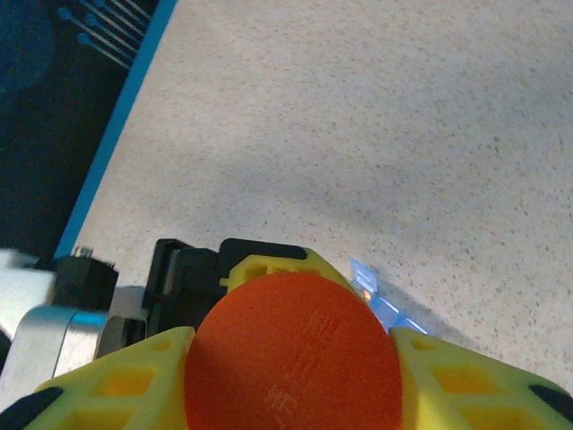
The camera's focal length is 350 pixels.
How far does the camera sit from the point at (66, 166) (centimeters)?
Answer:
approximately 66.9 cm
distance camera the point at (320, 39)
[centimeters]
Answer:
approximately 45.3 cm
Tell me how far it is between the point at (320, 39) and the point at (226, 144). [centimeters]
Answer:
approximately 18.7 cm
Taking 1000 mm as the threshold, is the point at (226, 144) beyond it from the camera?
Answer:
no
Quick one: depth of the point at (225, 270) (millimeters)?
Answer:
approximately 155 mm
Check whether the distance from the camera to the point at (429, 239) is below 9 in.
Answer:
no
